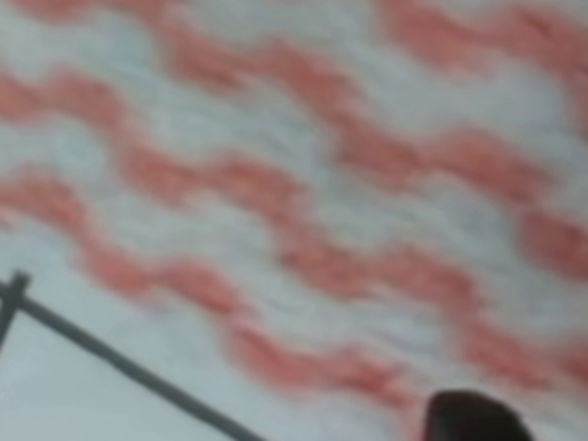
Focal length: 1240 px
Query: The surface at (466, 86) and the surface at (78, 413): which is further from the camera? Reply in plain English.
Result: The surface at (78, 413).
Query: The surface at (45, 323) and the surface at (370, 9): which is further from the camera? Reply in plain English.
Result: The surface at (45, 323).
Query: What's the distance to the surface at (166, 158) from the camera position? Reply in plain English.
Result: Somewhere near 14.4 centimeters.
